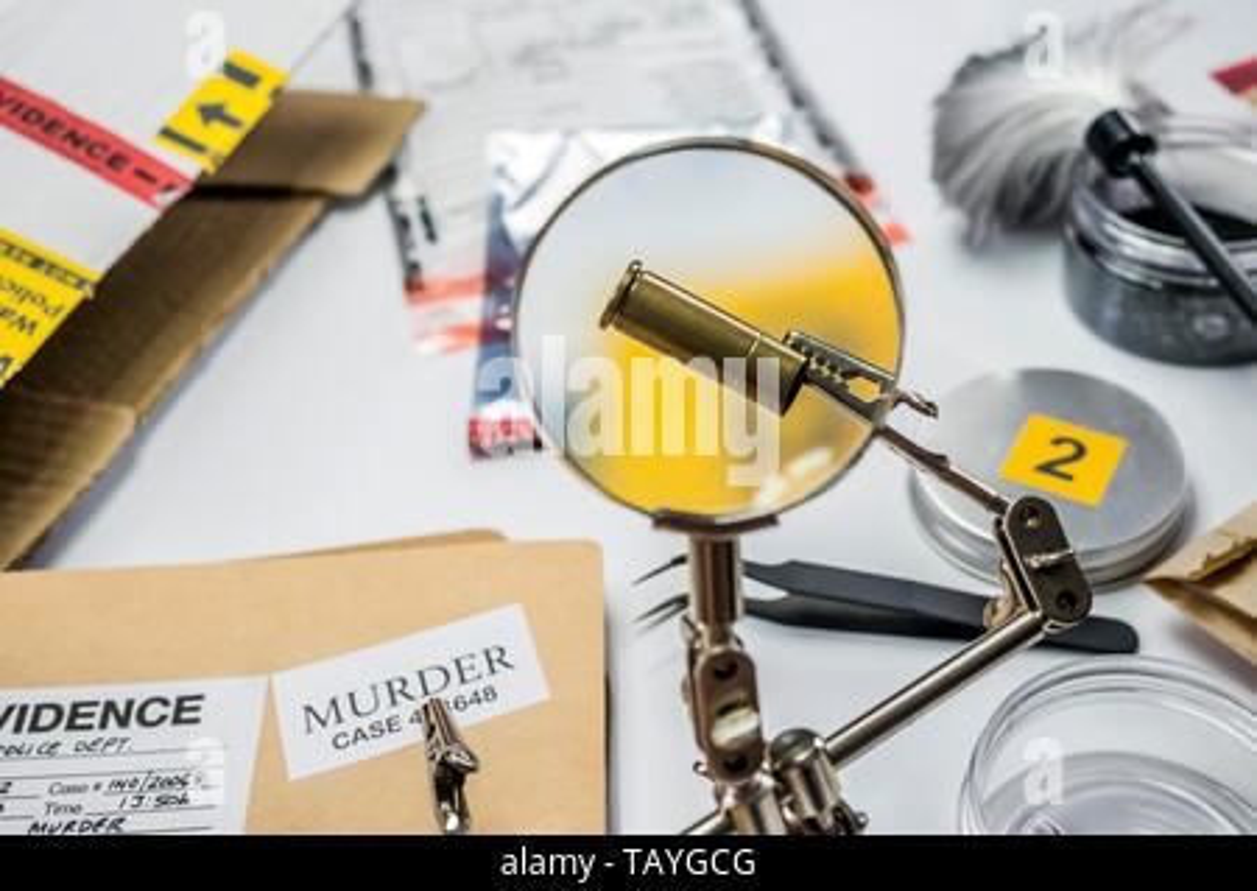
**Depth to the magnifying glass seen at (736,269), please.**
About 34.1 cm.

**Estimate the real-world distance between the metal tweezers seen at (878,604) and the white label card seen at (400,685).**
About 10.5 cm.

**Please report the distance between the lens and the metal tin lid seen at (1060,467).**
About 44.3 cm.

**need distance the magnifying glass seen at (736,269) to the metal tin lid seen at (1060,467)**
About 13.5 cm.

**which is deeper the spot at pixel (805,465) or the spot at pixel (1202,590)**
The spot at pixel (1202,590).

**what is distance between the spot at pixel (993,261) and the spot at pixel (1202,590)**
About 13.5 cm.

